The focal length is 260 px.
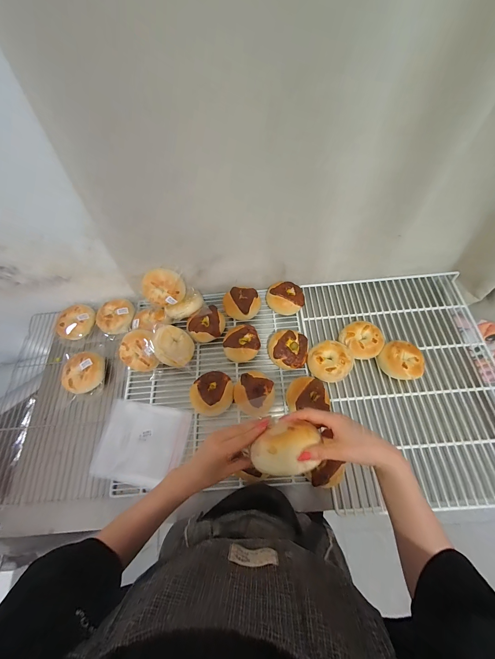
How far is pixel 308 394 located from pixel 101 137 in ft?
2.062

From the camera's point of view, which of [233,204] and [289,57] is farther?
[233,204]

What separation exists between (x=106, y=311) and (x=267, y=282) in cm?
47.5

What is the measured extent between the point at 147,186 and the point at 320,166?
0.331 m

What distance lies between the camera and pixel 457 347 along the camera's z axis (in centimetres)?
70.2

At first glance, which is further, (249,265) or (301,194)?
(249,265)

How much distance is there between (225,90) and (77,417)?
77.9 cm

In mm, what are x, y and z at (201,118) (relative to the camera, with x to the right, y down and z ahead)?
(-80, -365, 456)

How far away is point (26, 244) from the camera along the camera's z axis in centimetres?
59.4

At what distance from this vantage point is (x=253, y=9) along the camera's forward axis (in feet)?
1.259

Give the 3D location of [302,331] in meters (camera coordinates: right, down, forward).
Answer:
(0.159, 0.006, 0.759)

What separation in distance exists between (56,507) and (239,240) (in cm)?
73.4

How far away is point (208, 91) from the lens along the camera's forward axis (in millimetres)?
438

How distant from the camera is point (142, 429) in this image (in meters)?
0.654

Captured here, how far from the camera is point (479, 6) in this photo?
1.044ft

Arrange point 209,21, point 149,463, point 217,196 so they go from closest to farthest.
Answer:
point 209,21
point 217,196
point 149,463

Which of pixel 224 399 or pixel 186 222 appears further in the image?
pixel 224 399

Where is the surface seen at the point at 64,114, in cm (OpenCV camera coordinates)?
(-25.8, -30.2, 37.1)

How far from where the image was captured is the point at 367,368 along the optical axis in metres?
0.702

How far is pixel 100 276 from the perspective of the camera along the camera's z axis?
28.78 inches

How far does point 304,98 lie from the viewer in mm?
450

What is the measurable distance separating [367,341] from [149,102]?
66.4 cm

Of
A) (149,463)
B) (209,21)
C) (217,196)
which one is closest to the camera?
(209,21)
